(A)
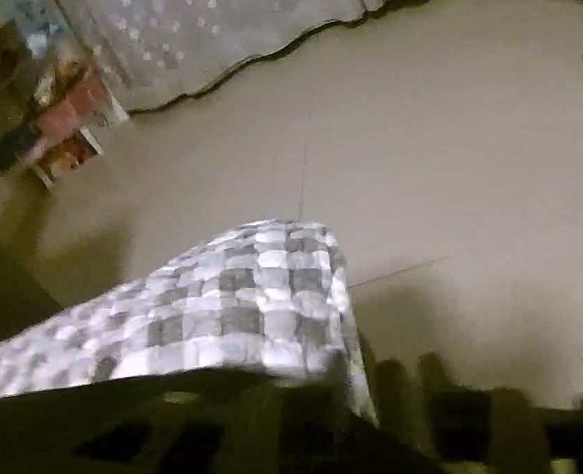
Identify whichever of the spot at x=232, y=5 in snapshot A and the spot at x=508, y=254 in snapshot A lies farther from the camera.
the spot at x=232, y=5 in snapshot A
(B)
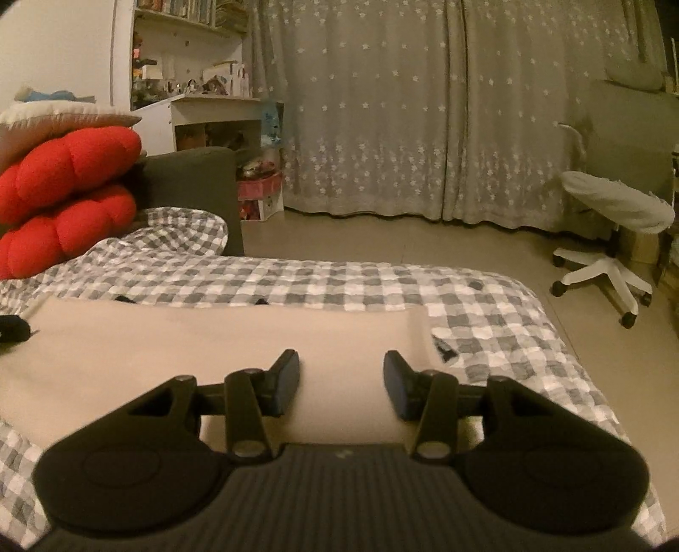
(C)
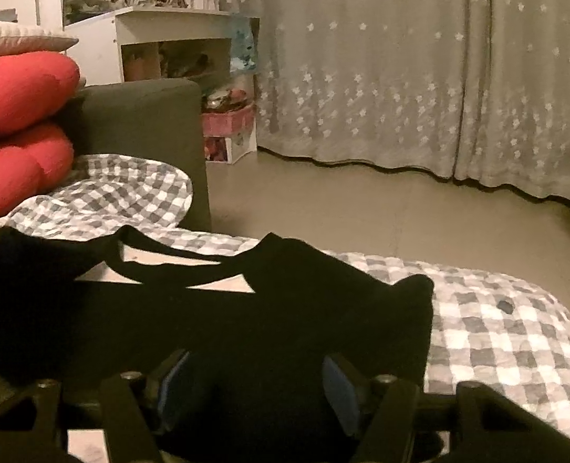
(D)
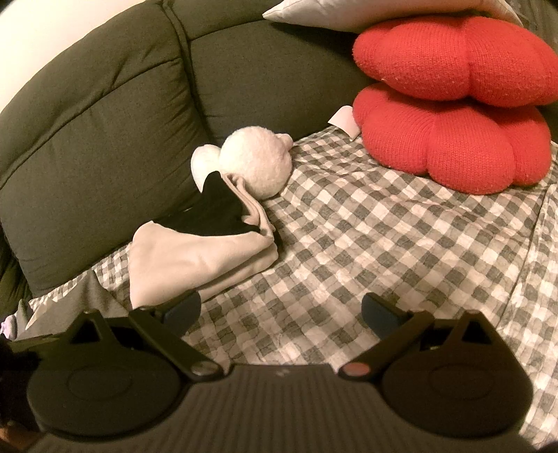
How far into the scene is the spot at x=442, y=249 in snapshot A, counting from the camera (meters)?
approx. 0.72 m
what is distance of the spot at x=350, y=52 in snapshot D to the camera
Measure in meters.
approx. 0.42 m
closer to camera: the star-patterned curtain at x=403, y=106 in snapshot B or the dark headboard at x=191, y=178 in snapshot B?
the dark headboard
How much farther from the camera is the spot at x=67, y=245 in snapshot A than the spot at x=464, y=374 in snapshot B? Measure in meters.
1.19 m
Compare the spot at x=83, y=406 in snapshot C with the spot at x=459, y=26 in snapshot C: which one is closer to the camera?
the spot at x=83, y=406 in snapshot C
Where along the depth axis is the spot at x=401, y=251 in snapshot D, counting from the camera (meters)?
approx. 0.26 m
